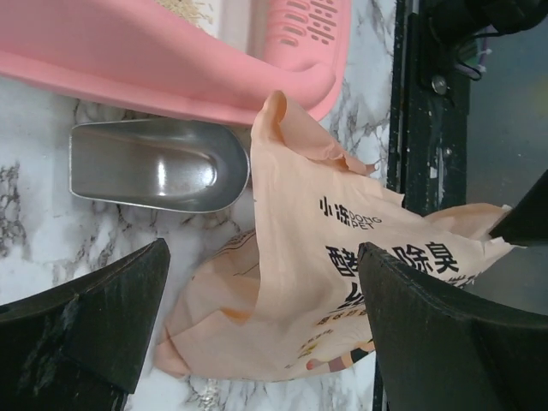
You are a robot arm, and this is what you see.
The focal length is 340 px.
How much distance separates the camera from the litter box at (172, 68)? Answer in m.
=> The camera is separated from the litter box at (172, 68) by 0.204 m.
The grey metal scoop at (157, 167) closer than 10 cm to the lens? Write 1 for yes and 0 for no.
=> 0
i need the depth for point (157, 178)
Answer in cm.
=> Point (157, 178) has a depth from the camera of 29.6 cm.
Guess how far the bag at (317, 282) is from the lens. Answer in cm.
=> From the lens, the bag at (317, 282) is about 16.3 cm away.
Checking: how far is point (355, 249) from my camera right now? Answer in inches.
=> Relative to the camera, point (355, 249) sits at a depth of 7.7 in.
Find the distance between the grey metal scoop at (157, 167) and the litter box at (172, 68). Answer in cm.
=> The 3D distance between the grey metal scoop at (157, 167) and the litter box at (172, 68) comes to 11.3 cm.
